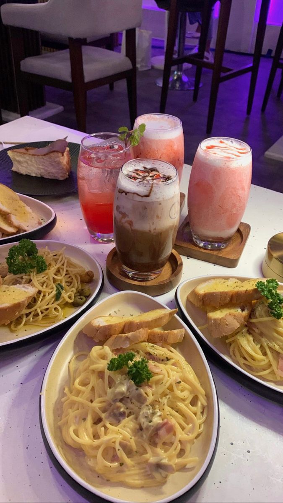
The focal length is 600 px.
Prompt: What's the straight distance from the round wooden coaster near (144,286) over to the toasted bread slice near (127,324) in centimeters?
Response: 10.4

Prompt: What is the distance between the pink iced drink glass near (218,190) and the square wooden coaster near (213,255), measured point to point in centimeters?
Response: 9.7

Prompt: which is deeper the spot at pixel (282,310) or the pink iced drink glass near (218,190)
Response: pink iced drink glass near (218,190)

